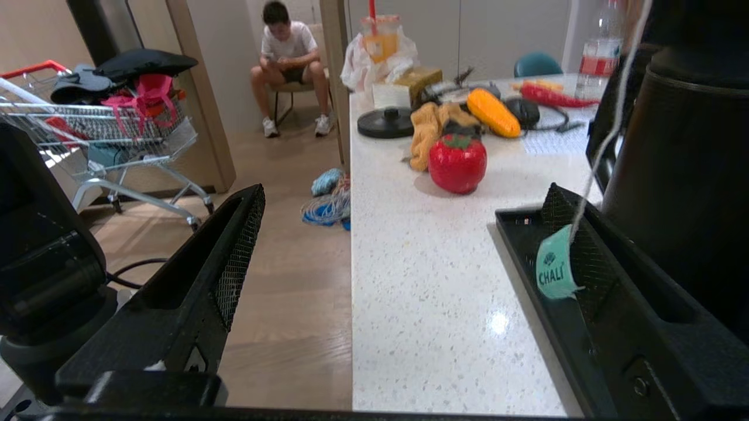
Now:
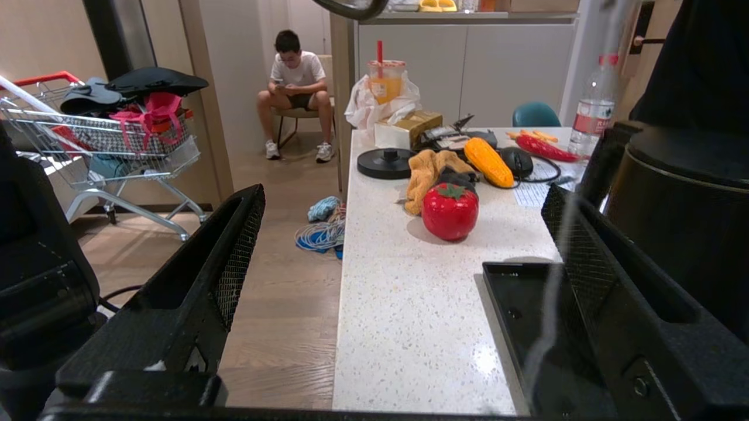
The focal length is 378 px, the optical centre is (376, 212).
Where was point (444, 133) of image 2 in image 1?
[445, 88]
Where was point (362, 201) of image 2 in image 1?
[366, 162]
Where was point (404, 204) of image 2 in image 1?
[409, 162]
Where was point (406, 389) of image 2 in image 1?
[427, 339]
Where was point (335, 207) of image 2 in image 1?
[338, 179]
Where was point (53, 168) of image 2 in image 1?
[53, 161]
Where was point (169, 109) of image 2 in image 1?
[161, 91]
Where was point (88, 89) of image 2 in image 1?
[76, 76]
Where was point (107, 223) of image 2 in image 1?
[113, 213]
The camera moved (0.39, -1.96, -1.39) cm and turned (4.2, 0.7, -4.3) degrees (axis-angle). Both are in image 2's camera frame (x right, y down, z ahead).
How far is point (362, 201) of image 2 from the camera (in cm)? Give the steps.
Match in image 1: (366, 162)
Lens distortion: small
With the camera's turn undone = (366, 162) rotated by (-4.2, -0.7, 4.3) degrees = (364, 189)
Disparity in y = 189 - 201 = -12 px
Pixels from centre = 189 - 212 = -23 px
Depth = (focal length * move down - pixels from centre * move ahead) / disparity = (378 * (-1.96) - (-23) * (-1.39)) / (-12) = (-740.88 - 31.97) / (-12) = -772.85 / (-12) = 64.4 cm
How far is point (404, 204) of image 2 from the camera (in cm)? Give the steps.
Match in image 1: (409, 162)
Lens distortion: small
With the camera's turn undone = (409, 162) rotated by (-4.2, -0.7, 4.3) degrees = (407, 192)
Disparity in y = 192 - 204 = -12 px
Pixels from centre = 192 - 212 = -20 px
Depth = (focal length * move down - pixels from centre * move ahead) / disparity = (378 * (-1.96) - (-20) * (-1.39)) / (-12) = (-740.88 - 27.8) / (-12) = -768.68 / (-12) = 64.1 cm
